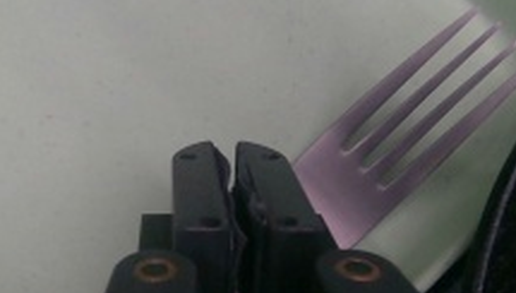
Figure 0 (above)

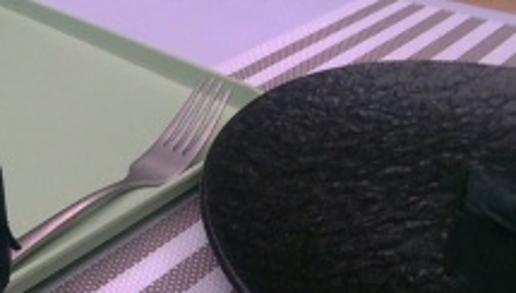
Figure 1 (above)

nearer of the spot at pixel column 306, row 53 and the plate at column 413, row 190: The plate at column 413, row 190
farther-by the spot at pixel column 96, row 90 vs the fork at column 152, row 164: 6 centimeters
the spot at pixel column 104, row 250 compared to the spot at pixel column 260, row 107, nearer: The spot at pixel column 104, row 250
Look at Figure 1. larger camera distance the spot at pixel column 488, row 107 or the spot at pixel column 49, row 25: The spot at pixel column 49, row 25
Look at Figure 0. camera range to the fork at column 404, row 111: 13 centimeters
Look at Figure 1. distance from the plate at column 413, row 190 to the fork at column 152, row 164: 11 centimeters
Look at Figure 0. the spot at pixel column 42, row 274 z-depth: 11 centimeters
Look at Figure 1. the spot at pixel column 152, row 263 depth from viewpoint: 19 centimeters
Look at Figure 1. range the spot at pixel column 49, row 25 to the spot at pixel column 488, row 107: 29 centimeters
